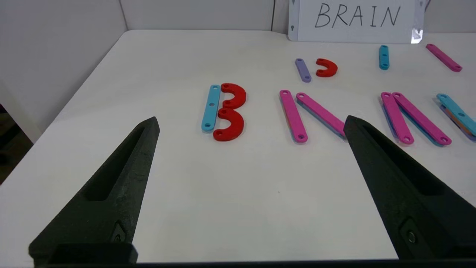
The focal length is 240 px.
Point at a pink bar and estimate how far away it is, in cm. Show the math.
Location: (441, 139)
Edge pixels: (392, 93), (447, 144)
Size in pixels = sqrt((447 - 392)^2 + (144 - 93)^2) = 75 px
Actual size: about 11.8 cm
Distance = focal length * actual size / size in pixels = 240 * 11.8 / 75 = 37.8 cm
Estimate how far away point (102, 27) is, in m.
0.555
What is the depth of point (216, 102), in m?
0.406
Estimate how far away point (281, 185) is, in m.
0.305
